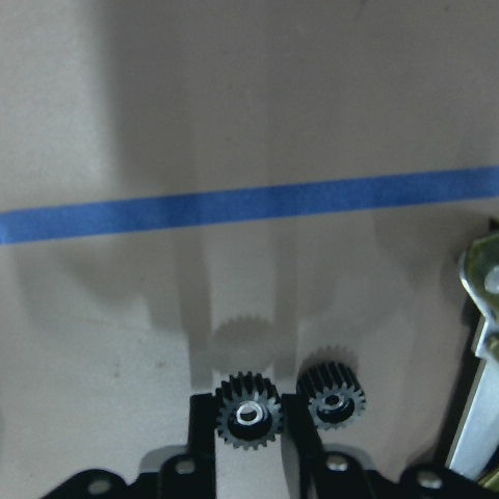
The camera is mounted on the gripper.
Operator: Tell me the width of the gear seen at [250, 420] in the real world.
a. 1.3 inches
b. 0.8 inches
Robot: b
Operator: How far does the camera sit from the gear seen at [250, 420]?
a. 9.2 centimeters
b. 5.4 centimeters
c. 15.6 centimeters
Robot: c
